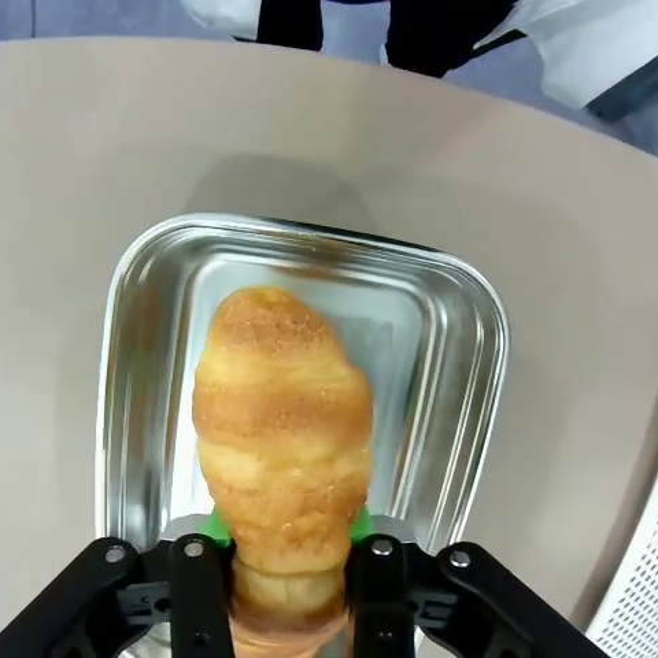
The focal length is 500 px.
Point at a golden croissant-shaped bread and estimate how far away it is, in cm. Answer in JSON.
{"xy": [283, 405], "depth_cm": 10.2}
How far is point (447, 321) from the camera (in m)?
0.189
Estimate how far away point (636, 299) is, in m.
0.195
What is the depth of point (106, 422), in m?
0.157
